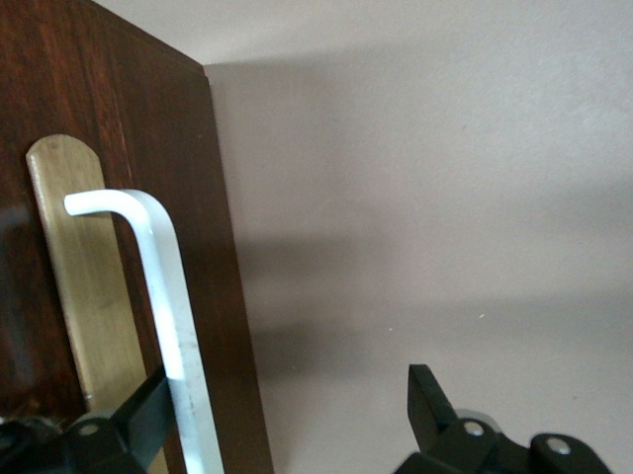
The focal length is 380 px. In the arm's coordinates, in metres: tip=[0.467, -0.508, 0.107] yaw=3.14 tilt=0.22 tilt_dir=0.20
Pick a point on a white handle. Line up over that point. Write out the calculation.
White handle: pixel (145, 214)
Spot straight below the gripper: (340, 306)
Error right in the image ≈ -0.040 m
Error up in the image ≈ 0.077 m
Image right, in the arm's axes = (cos(yaw), sin(yaw)) = (cos(3.14), sin(3.14)) = (-1.000, 0.002)
Image up, in the arm's axes = (-sin(yaw), cos(yaw)) = (-0.002, -1.000)
Move = error right * image right + error up * image up = -0.040 * (-1.000, 0.002) + 0.077 * (-0.002, -1.000) = (0.040, -0.077) m
New position = tip + move = (0.467, -0.508) + (0.040, -0.077) = (0.507, -0.585) m
Length of the move = sqrt(0.040^2 + (-0.077)^2) = 0.087 m
Lined up to begin with (within 0.02 m)? 0.087 >= 0.02, so no
